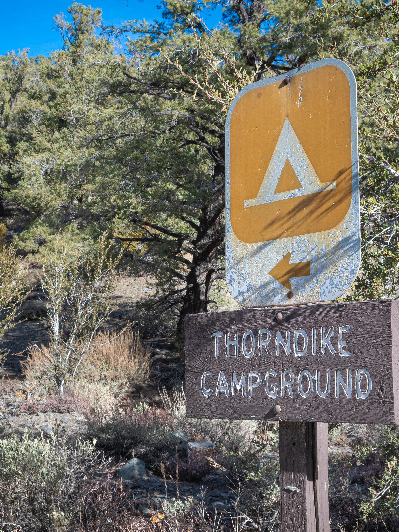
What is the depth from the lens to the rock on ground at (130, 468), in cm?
488.3
